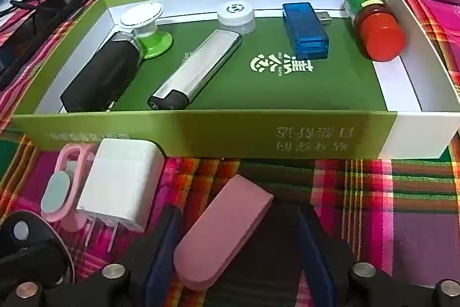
Which way does the black gadget need to move relative to the camera to reach the black block located at [100, 72], farther or closer?
farther

Going by the photo, to move the silver lighter to where the black block located at [100, 72] is, would you go right or left?
left

Given the silver lighter, is the black gadget down or up from it in the picture?
down

